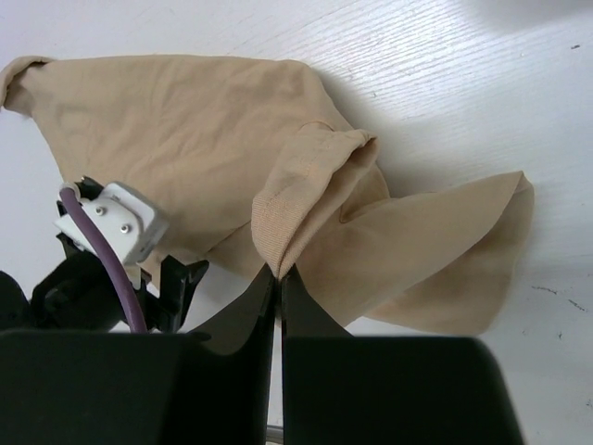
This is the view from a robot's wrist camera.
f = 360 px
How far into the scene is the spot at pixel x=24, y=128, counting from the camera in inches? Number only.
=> 19.9
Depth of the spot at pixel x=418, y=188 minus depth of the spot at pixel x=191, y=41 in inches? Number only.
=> -2.5
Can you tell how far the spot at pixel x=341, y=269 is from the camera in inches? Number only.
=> 7.5
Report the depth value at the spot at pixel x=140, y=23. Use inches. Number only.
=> 14.5
